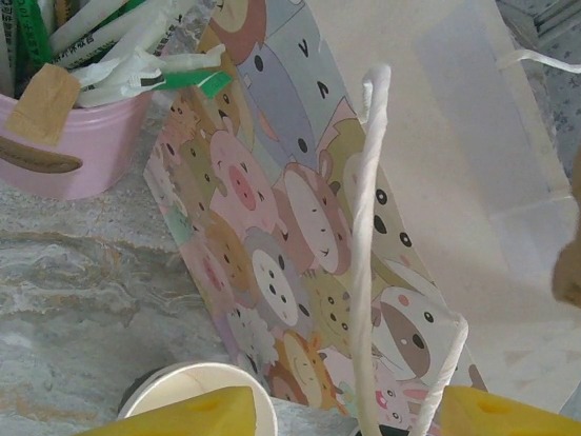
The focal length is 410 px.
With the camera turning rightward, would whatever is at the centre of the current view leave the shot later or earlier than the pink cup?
Later.
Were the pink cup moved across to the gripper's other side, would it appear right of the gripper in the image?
Yes.
